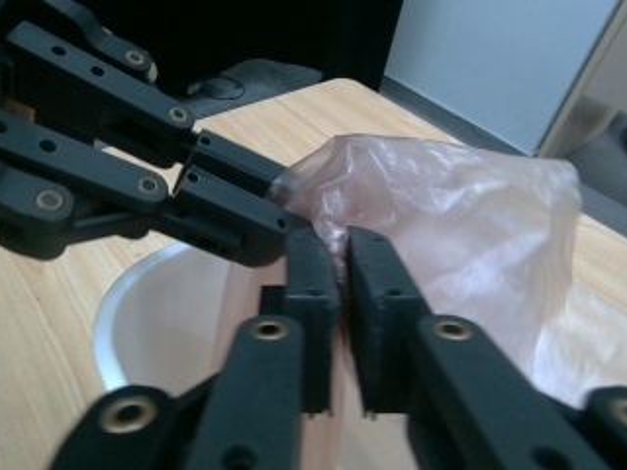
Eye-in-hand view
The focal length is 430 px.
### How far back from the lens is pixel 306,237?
104 millimetres.

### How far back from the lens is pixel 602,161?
1653 millimetres.

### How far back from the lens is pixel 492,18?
1408 millimetres.

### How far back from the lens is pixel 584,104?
1428 millimetres.

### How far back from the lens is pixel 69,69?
108 millimetres.

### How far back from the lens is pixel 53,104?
114 millimetres.

